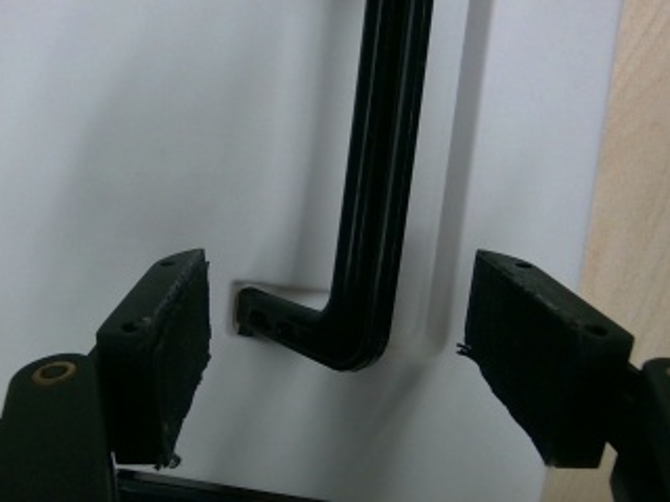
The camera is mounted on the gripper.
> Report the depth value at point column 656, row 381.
0.066 metres.
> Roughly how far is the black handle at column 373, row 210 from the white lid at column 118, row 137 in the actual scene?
0.078 metres.
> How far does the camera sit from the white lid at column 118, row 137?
0.123 metres.
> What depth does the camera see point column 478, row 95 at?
0.128 metres.
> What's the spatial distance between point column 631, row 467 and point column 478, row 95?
0.095 metres.
